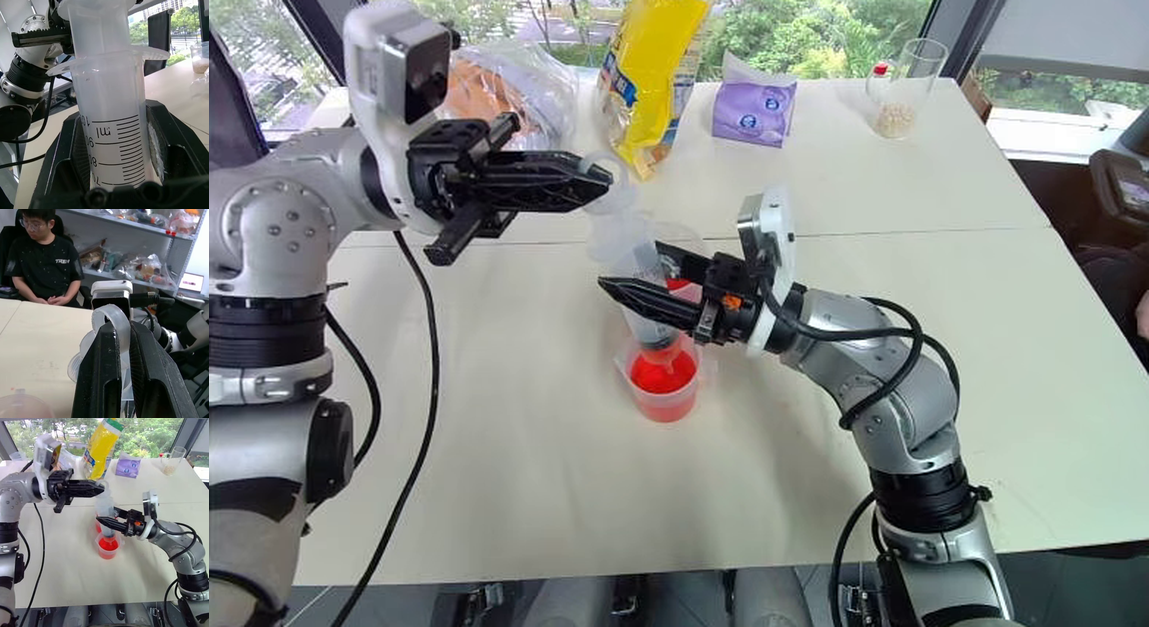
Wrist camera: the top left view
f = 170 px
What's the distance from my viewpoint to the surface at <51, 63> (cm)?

24.1 cm

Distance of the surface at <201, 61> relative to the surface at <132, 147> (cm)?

59.5 cm

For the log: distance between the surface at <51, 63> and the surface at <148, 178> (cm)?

20.5 cm

